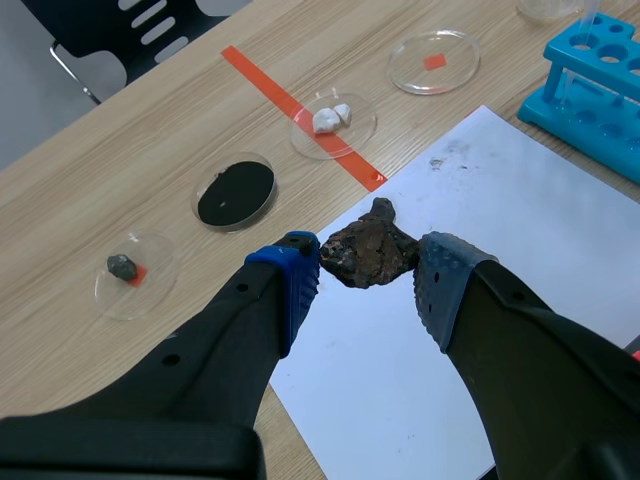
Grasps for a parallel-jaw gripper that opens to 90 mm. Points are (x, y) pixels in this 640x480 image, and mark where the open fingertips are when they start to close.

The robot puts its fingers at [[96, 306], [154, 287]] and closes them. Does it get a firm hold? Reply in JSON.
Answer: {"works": false, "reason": "misses"}

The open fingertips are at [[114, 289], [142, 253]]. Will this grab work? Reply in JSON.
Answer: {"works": true}

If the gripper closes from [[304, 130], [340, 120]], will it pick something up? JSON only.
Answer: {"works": false, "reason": "finger_hits_object"}

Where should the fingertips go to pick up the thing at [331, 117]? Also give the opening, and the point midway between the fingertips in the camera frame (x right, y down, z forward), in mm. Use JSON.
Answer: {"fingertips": [[299, 140], [366, 103]], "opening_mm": 78, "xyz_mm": [9, -128, 399]}

